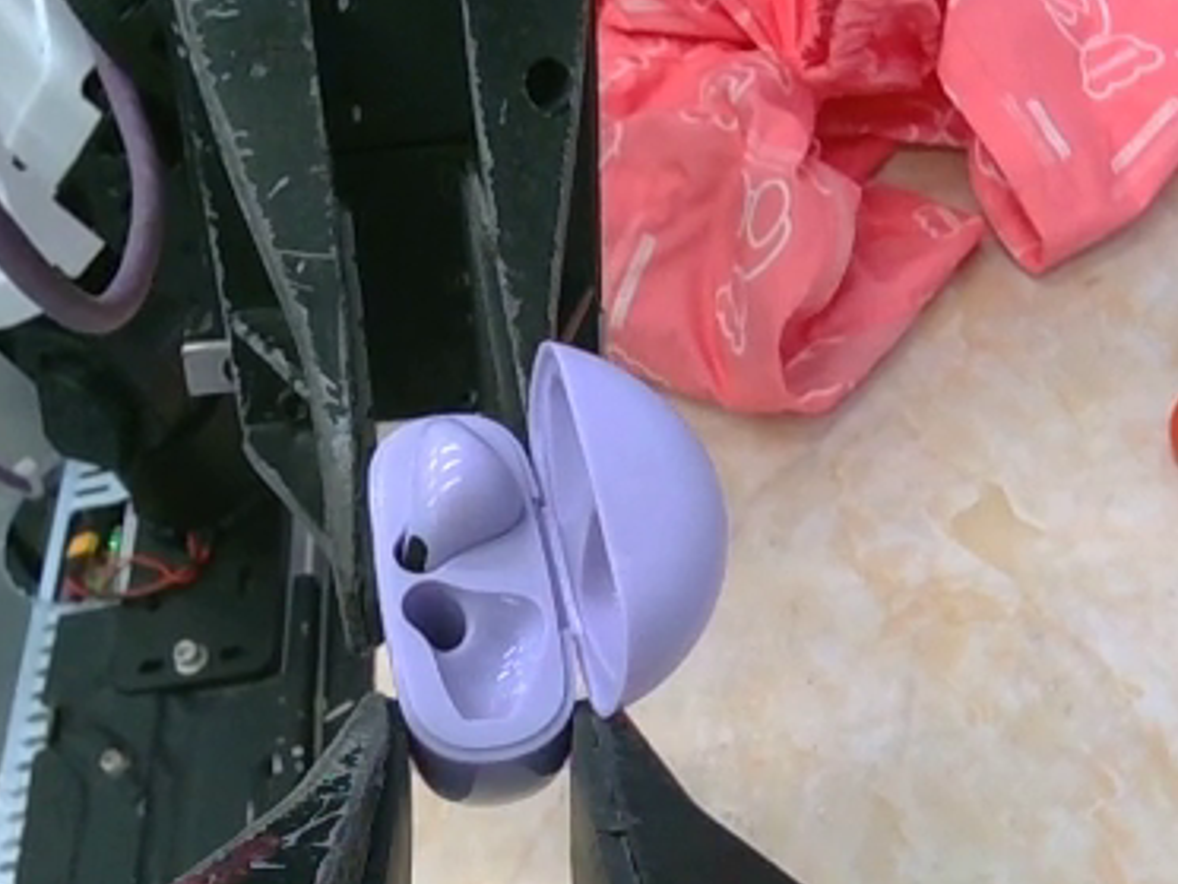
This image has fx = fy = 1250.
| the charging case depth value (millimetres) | 139 |
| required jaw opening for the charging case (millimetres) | 42 |
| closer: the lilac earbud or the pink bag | lilac earbud |
